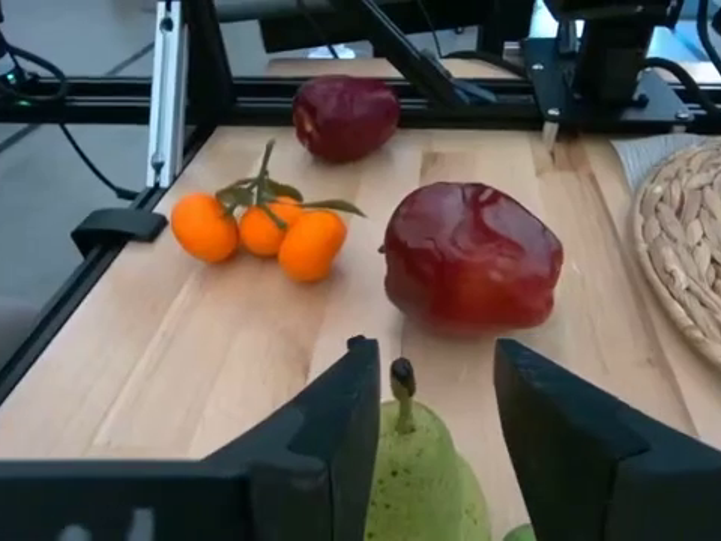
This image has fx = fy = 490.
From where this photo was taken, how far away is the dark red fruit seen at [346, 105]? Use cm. ~37.1 centimetres
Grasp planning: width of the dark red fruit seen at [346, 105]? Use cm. ~8.4 centimetres
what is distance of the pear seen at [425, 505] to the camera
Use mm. ~120 millimetres
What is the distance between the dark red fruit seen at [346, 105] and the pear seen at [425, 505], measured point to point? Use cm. ~31.5 centimetres
